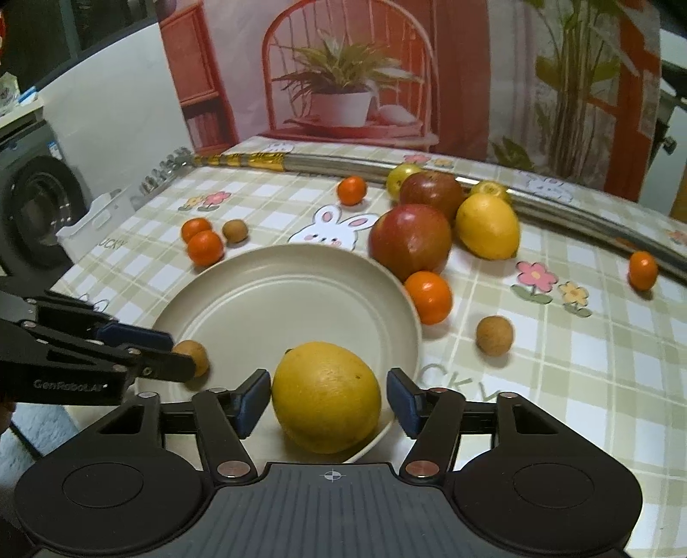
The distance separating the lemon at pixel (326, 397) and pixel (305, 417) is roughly 1.2 centimeters.
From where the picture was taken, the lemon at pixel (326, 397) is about 11.9 centimeters away.
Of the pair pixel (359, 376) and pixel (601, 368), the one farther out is pixel (601, 368).
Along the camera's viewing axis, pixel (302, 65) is 59.3 centimeters out.
